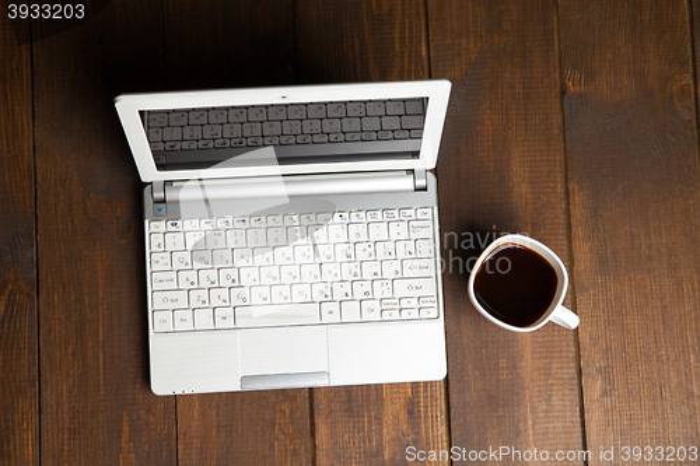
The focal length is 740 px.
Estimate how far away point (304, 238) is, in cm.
64.0
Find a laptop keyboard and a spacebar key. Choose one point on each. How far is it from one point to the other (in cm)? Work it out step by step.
Laptop keyboard: at (291, 269), depth ≈ 63.9 cm
Spacebar key: at (277, 315), depth ≈ 64.0 cm
Offset in the image plane ≈ 4.2 cm
Depth offset = 64.0 - 63.9 = 0.1 cm
Straight-line distance = √(offset in the image plane² + depth offset²) = √(4.2² + 0.1²) = 4.2 cm
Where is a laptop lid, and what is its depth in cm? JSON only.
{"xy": [275, 100], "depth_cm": 56.8}
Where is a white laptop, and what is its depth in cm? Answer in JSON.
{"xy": [290, 235], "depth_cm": 64.0}
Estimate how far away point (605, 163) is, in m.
0.678
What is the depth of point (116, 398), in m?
0.658
